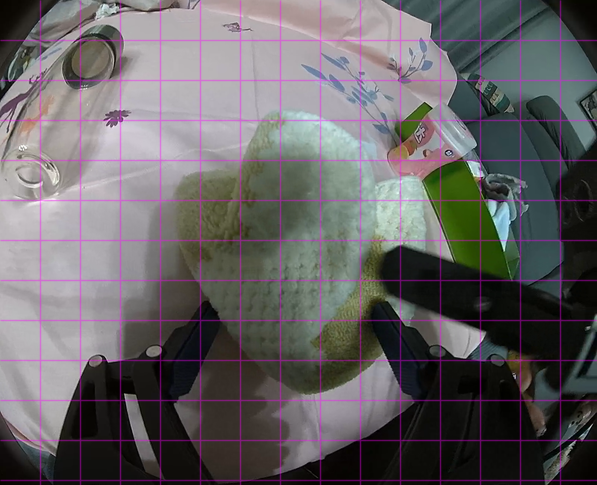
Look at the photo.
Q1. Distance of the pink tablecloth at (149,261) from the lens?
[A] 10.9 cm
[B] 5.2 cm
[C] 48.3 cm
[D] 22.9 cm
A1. A

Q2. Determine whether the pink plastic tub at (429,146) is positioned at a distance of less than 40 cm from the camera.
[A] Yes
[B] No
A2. A

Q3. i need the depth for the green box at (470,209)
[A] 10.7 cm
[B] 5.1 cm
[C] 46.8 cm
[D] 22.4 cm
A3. D

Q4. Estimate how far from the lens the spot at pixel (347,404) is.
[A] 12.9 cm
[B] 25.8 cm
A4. A

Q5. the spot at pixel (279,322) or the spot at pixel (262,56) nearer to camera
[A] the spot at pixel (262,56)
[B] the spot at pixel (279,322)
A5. B

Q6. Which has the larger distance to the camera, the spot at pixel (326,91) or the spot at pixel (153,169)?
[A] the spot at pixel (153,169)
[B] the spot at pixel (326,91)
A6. B

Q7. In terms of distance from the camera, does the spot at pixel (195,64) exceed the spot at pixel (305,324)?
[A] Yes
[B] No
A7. A

